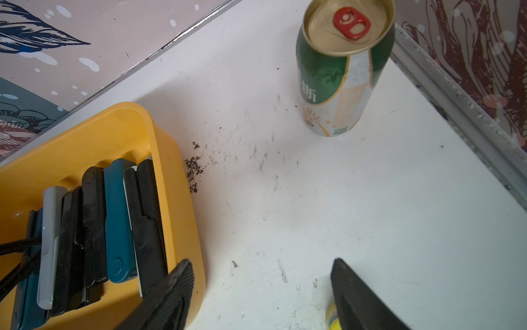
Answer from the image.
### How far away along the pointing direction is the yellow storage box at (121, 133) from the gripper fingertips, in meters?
0.163 m

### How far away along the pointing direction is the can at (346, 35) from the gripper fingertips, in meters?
0.074 m

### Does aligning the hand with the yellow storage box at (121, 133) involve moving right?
No

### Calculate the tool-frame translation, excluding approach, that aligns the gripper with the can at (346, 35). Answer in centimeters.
Right 5.1 cm; up 10.3 cm

